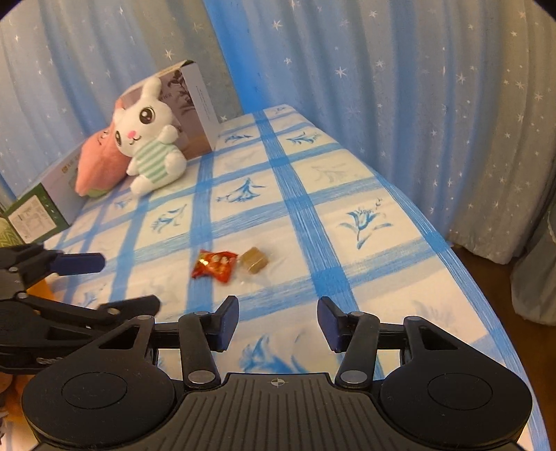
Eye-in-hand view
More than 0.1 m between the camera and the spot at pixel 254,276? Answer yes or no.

yes

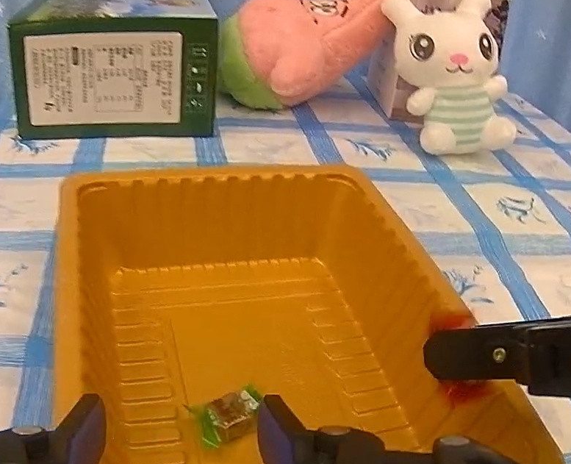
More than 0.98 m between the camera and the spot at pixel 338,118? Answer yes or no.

no

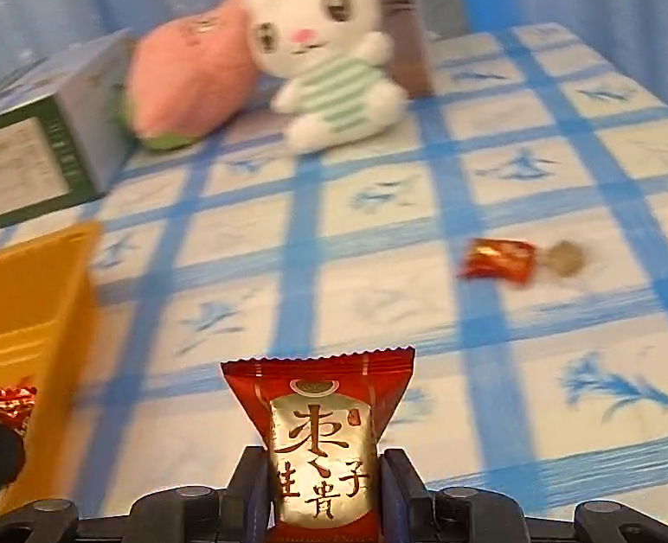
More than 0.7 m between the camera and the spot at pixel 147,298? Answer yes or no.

no

